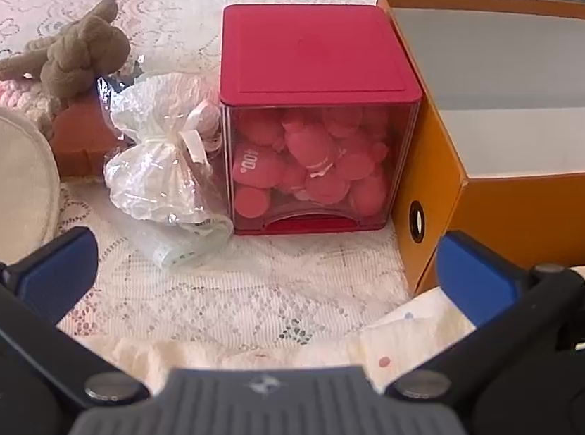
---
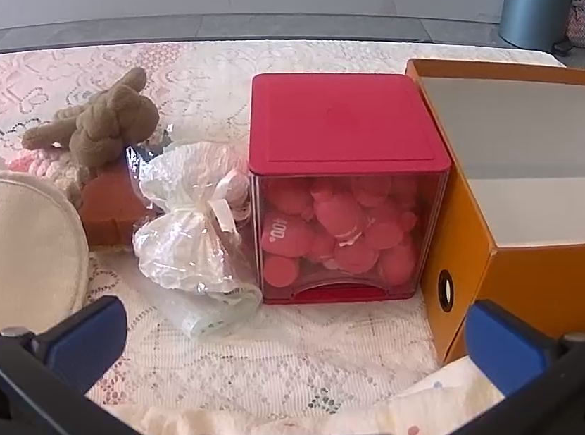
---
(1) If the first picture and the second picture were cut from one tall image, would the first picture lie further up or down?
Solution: down
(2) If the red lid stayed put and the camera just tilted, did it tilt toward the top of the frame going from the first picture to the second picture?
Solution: yes
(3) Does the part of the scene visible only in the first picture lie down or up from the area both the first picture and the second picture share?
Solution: down
